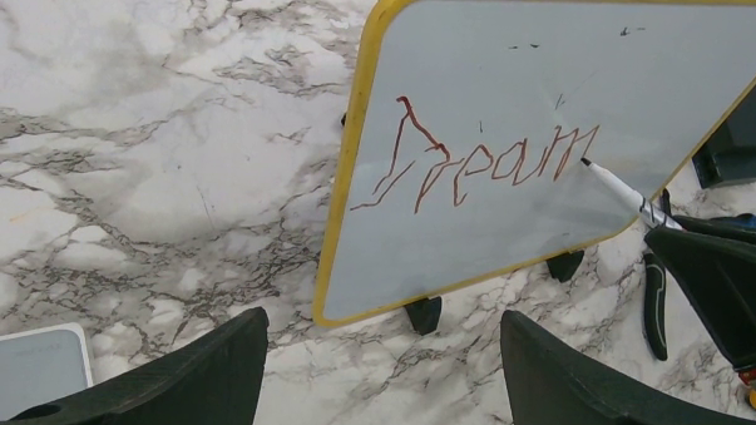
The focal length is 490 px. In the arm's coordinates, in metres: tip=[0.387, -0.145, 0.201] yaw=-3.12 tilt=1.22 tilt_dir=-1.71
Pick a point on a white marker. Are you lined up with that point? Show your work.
White marker: at (633, 199)
Where the gripper would land, going straight down: (275, 371)
Offset right in the picture: about 0.169 m
Offset up in the picture: about 0.090 m
Picture right, in the arm's axes = (cos(yaw), sin(yaw)) = (cos(-3.12), sin(-3.12)) = (-1.000, -0.022)
Picture up, in the arm's axes = (-sin(yaw), cos(yaw)) = (0.022, -1.000)
Move = offset right * picture right + offset up * picture up = 0.169 * (-1.000, -0.022) + 0.090 * (0.022, -1.000) = (-0.167, -0.094) m
Goal = tip + move = (0.387, -0.145) + (-0.167, -0.094) = (0.220, -0.239) m
Distance to move = sqrt((-0.167)^2 + (-0.094)^2) = 0.192 m
Lined up (within 0.02 m)? 0.192 >= 0.02, so no
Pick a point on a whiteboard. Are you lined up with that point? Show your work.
Whiteboard: at (492, 83)
Where the gripper would land, going straight down: (275, 371)
Offset right in the picture: about 0.048 m
Offset up in the picture: about 0.104 m
Picture right, in the arm's axes = (cos(yaw), sin(yaw)) = (cos(-3.12), sin(-3.12)) = (-1.000, -0.022)
Picture up, in the arm's axes = (-sin(yaw), cos(yaw)) = (0.022, -1.000)
Move = offset right * picture right + offset up * picture up = 0.048 * (-1.000, -0.022) + 0.104 * (0.022, -1.000) = (-0.046, -0.105) m
Goal = tip + move = (0.387, -0.145) + (-0.046, -0.105) = (0.341, -0.250) m
Distance to move = sqrt((-0.046)^2 + (-0.105)^2) = 0.115 m
Lined up (within 0.02 m)? 0.115 >= 0.02, so no
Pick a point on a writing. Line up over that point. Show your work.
Writing: at (508, 166)
Where the gripper would land, going straight down: (275, 371)
Offset right in the picture: about 0.091 m
Offset up in the picture: about 0.099 m
Picture right, in the arm's axes = (cos(yaw), sin(yaw)) = (cos(-3.12), sin(-3.12)) = (-1.000, -0.022)
Picture up, in the arm's axes = (-sin(yaw), cos(yaw)) = (0.022, -1.000)
Move = offset right * picture right + offset up * picture up = 0.091 * (-1.000, -0.022) + 0.099 * (0.022, -1.000) = (-0.089, -0.101) m
Goal = tip + move = (0.387, -0.145) + (-0.089, -0.101) = (0.298, -0.246) m
Distance to move = sqrt((-0.089)^2 + (-0.101)^2) = 0.135 m
Lined up before the move (within 0.02 m)? 0.135 >= 0.02, so no
